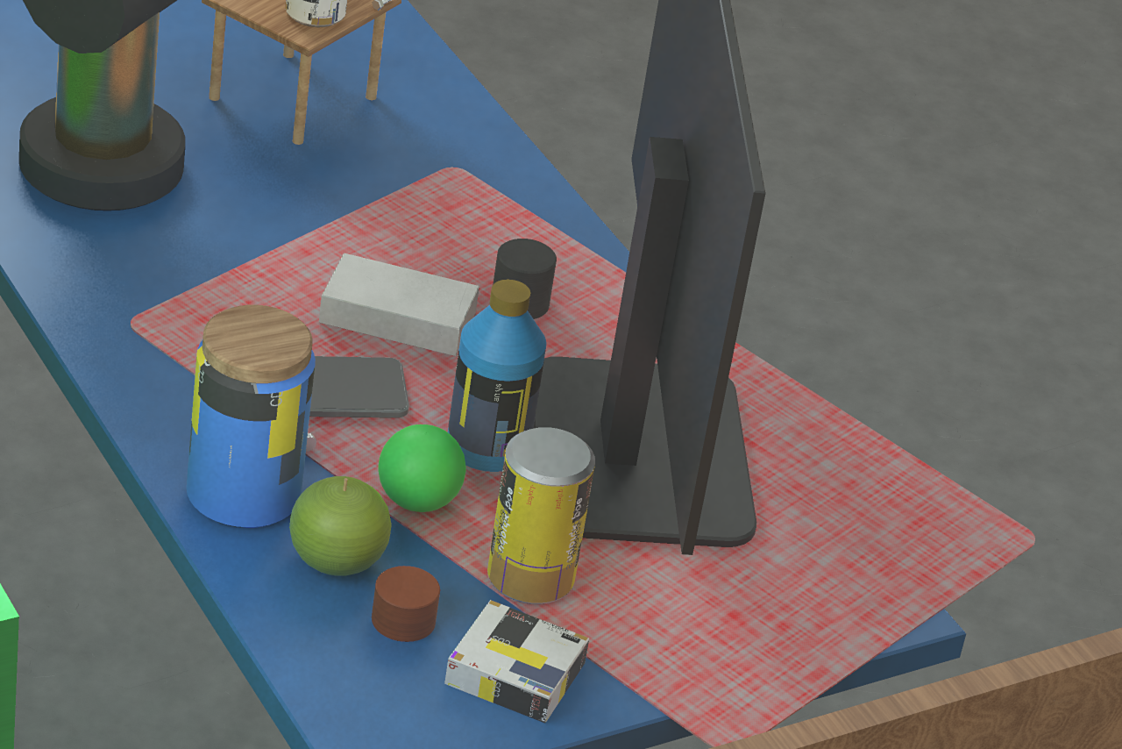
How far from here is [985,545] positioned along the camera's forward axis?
100.65 inches

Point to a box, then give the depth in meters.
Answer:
(398, 303), 2.662 meters

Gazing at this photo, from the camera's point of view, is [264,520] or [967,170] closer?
[264,520]

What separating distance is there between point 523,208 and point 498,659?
61.4cm

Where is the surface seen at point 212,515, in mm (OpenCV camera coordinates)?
(-261, 105, 2452)

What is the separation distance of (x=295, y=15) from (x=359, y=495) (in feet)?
1.951

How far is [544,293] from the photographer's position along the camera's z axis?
2.706 m

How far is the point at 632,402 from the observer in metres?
2.525

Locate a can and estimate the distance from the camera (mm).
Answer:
[541,515], 2375 mm

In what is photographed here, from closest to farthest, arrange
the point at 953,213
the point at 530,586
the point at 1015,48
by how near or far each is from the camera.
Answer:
the point at 530,586
the point at 953,213
the point at 1015,48

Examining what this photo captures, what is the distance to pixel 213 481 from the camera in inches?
95.82

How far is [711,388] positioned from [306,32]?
0.733 metres

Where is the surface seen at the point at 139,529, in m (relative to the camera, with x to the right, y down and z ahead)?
(-0.464, 0.170, 3.603)

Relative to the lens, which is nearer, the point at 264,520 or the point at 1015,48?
the point at 264,520

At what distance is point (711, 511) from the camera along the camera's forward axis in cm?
253.0

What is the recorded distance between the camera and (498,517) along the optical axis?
240.7 centimetres

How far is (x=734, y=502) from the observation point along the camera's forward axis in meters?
2.543

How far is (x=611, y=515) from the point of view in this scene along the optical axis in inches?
98.85

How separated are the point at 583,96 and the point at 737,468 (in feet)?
6.286
